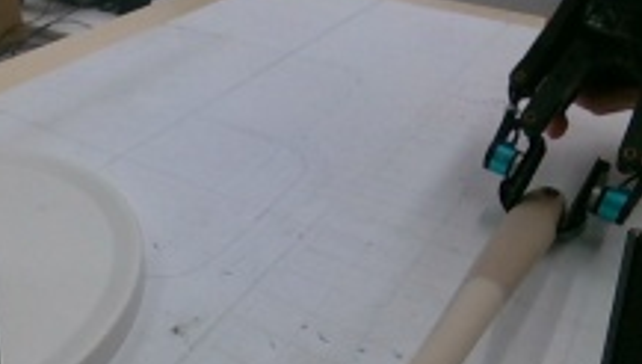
Q1. Measure the straight-line distance from the surface at column 202, row 72 to the surface at column 34, row 217. Answer in a sentence.
A1. A straight line from the surface at column 202, row 72 to the surface at column 34, row 217 would be 22.0cm long.

Q2. Distance of the surface at column 99, row 241 from the lens? Answer in a sentence.
A2. The surface at column 99, row 241 has a depth from the camera of 28.6cm.

Q3. Straight-line distance, the surface at column 99, row 241 to the surface at column 602, row 60? Answer in a sentence.
A3. Between the surface at column 99, row 241 and the surface at column 602, row 60, the distance is 25.6cm.

Q4. If I'm looking through this camera, how far away is the surface at column 634, row 13? Answer in a sentence.
A4. The camera depth at the surface at column 634, row 13 is 31.9cm.

Q5. does the camera sit more than 20cm from the surface at column 344, row 102
True or false?
A5. true

Q6. Guess how far the surface at column 602, row 60 is from the lens. Answer in a sentence.
A6. The surface at column 602, row 60 sits 33.3cm from the camera.

